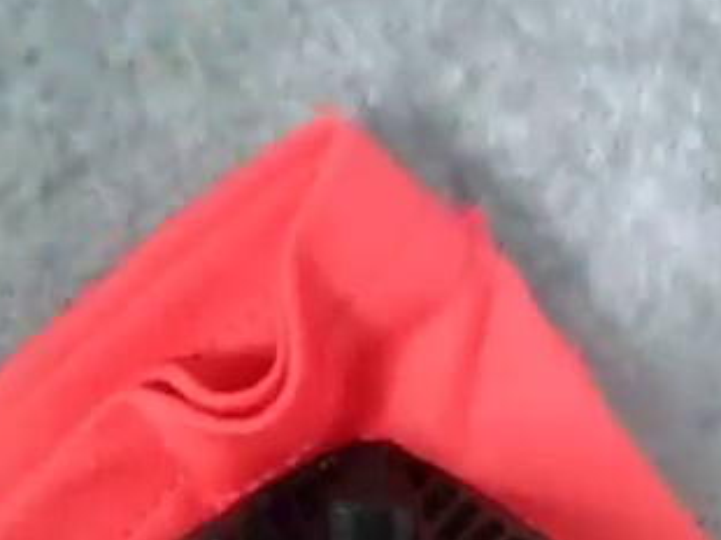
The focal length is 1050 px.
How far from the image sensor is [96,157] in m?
0.115

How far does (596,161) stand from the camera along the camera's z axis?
0.115 metres

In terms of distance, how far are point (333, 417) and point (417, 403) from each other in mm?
10

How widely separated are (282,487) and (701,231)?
5.6cm

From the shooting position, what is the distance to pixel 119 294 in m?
0.118

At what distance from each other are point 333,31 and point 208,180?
0.82 inches

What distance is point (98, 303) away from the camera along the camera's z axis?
4.68 inches

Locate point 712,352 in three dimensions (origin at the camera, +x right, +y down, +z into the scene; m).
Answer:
(0.041, 0.010, 0.119)

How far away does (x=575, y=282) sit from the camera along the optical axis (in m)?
0.118

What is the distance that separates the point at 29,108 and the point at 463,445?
0.060m

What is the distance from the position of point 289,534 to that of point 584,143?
0.054 meters

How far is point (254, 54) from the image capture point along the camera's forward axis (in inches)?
4.44

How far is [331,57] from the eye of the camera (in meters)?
0.113

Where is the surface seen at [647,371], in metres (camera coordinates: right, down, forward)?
(0.033, 0.012, 0.119)

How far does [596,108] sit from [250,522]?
59 mm

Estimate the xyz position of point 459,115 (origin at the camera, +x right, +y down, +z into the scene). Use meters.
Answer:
(0.011, -0.017, 0.114)

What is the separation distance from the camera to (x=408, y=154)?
0.377 ft

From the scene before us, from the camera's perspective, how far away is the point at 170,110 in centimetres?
11.4
